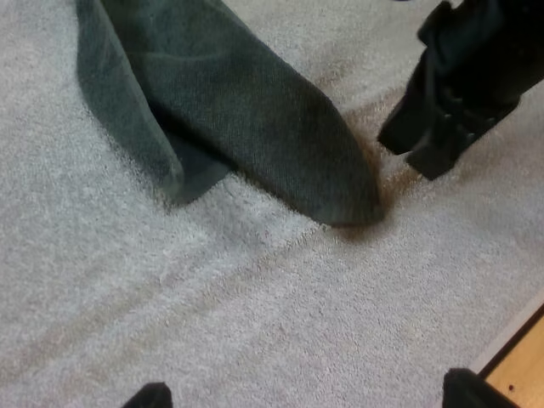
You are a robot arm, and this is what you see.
Give the 3D distance separating the spot at pixel [350, 265] and the spot at pixel [20, 337]. Answer in mm. Answer in a sentence.
It comes to 188 millimetres.
For this image, is the spot at pixel [20, 337] less than 100 millimetres away from the camera? Write 1 for yes and 0 for no.
0
What's the spatial distance between the spot at pixel [286, 354] and the spot at pixel [72, 170], in mm? Answer in a sentence.
They're about 166 millimetres apart.
